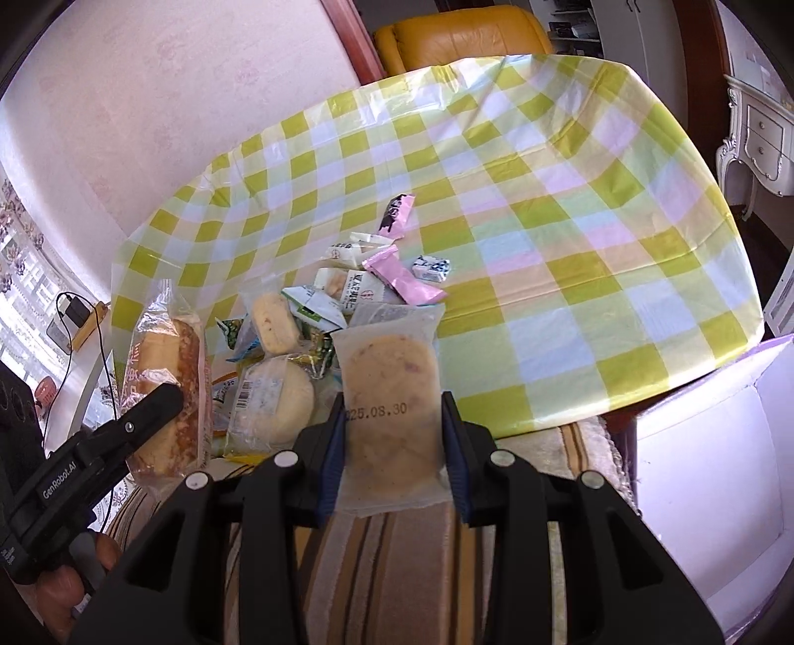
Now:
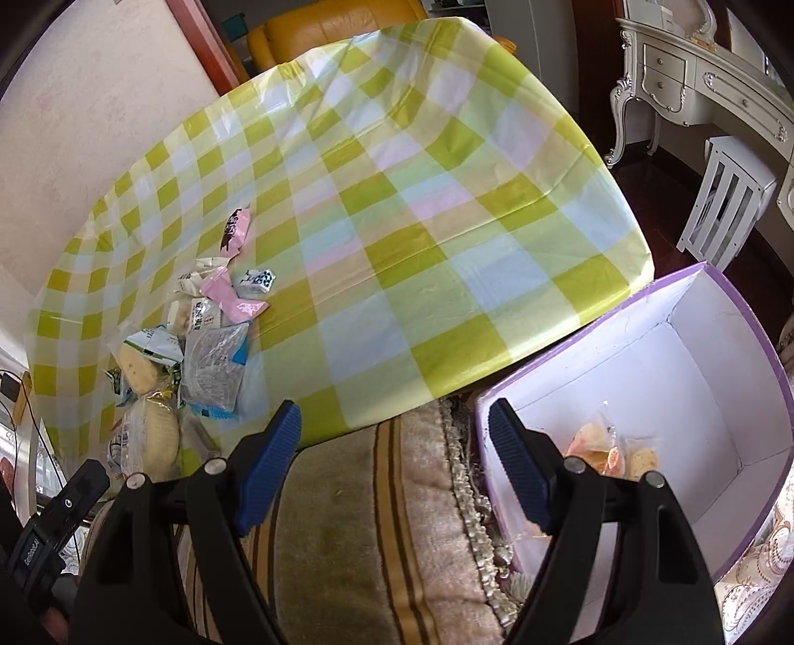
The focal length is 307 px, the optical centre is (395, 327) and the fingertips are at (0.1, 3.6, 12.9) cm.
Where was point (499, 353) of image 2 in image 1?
[663, 379]
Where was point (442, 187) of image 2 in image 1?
[609, 223]
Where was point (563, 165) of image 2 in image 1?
[708, 228]
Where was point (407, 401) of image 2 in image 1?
[590, 408]
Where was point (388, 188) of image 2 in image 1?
[560, 212]
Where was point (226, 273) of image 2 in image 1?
[396, 252]
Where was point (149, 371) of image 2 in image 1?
[290, 331]
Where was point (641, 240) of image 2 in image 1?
[758, 305]
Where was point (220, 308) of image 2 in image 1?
[390, 285]
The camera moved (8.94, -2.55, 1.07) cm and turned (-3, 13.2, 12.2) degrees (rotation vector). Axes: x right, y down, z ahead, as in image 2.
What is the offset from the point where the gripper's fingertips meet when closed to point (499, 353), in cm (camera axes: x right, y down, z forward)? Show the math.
In image 1: (663, 379)
Lens distortion: too large to triangulate
Depth ≈ 18.6 cm
Right of the camera ≈ 6.6 cm
Down from the camera ≈ 1.7 cm
From the fingertips = (right, down, depth) − fingertips = (6.6, 1.7, 18.6) − (0.1, 3.6, 12.9) = (6.5, -1.9, 5.7) cm
Is that point where the fingertips would close? no
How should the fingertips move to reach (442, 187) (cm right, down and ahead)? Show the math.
In image 1: (609, 223)
Lens distortion: too large to triangulate
Depth ≈ 28.0 cm
Right of the camera ≈ 4.6 cm
Down from the camera ≈ -13.9 cm
From the fingertips = (right, down, depth) − fingertips = (4.6, -13.9, 28.0) − (0.1, 3.6, 12.9) = (4.5, -17.5, 15.1) cm
Is that point where the fingertips would close? no
